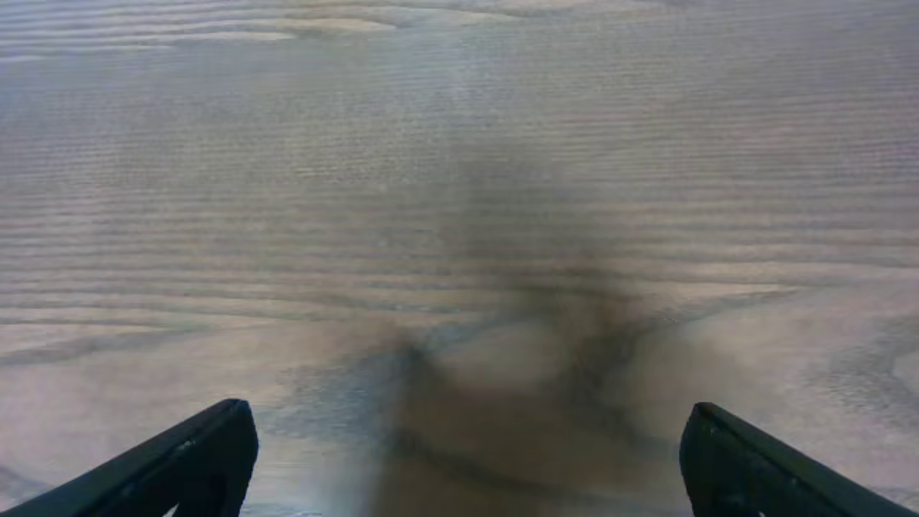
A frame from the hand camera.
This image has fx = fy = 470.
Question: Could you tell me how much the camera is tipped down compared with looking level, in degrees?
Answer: 63°

